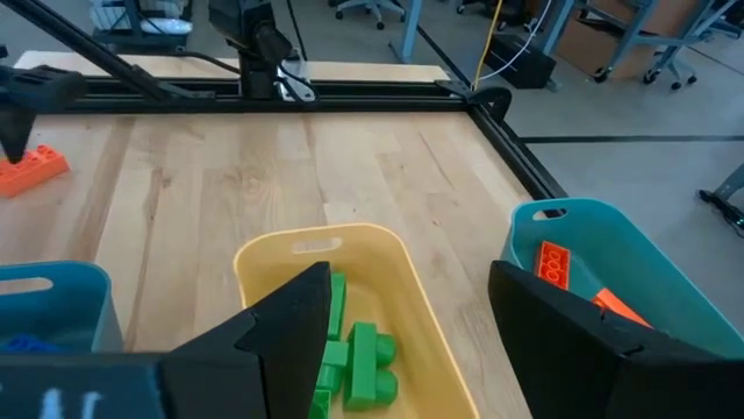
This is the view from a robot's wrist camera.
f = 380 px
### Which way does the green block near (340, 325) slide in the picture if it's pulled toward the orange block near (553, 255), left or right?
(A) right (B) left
A

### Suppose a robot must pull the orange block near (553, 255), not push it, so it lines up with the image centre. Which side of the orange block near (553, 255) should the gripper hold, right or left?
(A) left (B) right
A

